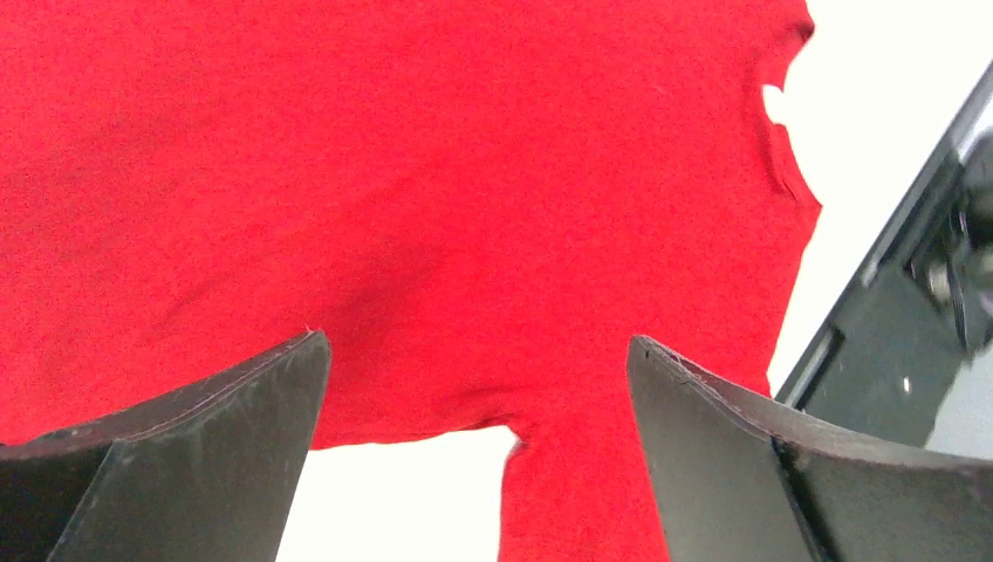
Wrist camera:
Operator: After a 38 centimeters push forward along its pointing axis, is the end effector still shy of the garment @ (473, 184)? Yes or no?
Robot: No.
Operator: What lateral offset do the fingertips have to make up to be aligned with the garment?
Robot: Left by 1.0 centimeters.
